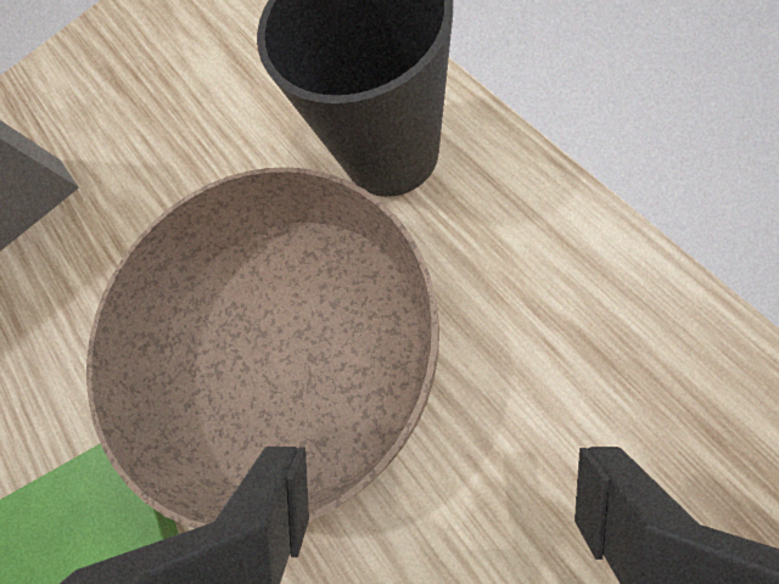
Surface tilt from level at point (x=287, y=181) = 88 deg
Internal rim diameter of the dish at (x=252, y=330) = 13.7 cm
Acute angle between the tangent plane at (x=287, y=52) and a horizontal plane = 82 deg
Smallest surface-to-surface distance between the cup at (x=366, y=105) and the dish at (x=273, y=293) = 0.9 cm
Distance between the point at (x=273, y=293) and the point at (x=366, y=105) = 10.5 cm
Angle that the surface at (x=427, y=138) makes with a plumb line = 7 deg
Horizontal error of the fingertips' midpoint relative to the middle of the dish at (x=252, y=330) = 8.8 cm
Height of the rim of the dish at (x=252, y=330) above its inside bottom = 3.7 cm
